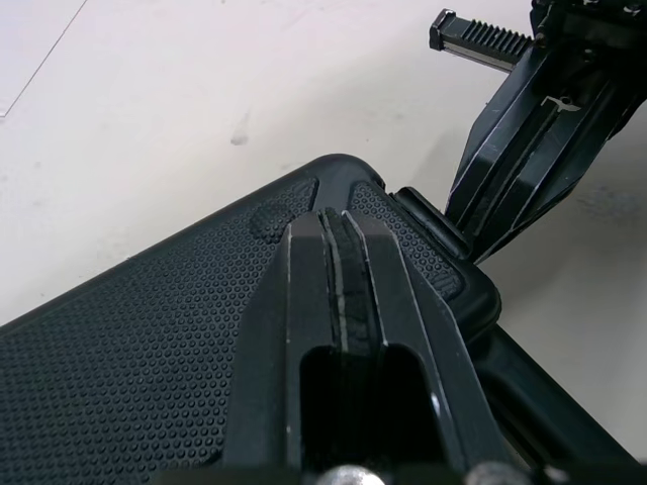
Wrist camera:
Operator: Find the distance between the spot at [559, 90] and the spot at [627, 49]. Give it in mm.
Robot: It's about 20 millimeters.
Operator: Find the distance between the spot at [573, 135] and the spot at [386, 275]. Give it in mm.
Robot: It's about 88 millimeters.
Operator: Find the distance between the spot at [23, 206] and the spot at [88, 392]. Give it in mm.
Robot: It's about 156 millimeters.
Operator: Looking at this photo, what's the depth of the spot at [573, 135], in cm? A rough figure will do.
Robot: The depth is 12 centimeters.
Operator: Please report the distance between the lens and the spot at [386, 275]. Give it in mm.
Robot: The spot at [386, 275] sits about 66 millimeters away.
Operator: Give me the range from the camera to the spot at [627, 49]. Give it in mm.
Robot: It's about 117 millimeters away.
